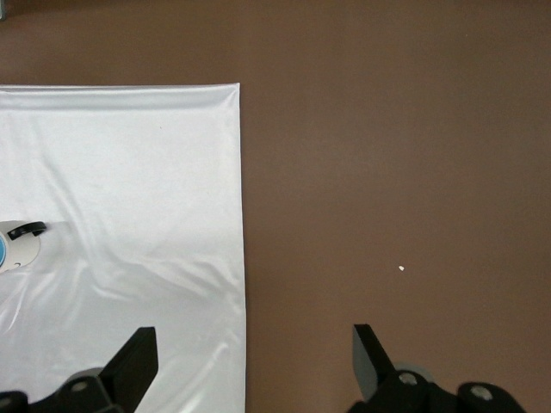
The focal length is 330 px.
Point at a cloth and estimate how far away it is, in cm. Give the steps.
Position in the image: (129, 171)
Opposite edges: (40, 248), (242, 248)
Span in pixels = 242 − 40 = 202 px
Physical span ≈ 38.0 cm
Depth = focal length × physical span / span in pixels = 330 × 38.0 / 202 = 62.1 cm
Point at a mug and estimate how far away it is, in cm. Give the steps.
Position in the image: (20, 241)
Opposite edges: (23, 221), (23, 265)
Span in pixels = 265 − 221 = 44 px
Physical span ≈ 7.9 cm
Depth = focal length × physical span / span in pixels = 330 × 7.9 / 44 = 59.2 cm
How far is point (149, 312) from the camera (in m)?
0.64
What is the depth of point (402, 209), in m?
0.64
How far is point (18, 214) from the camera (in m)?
0.62
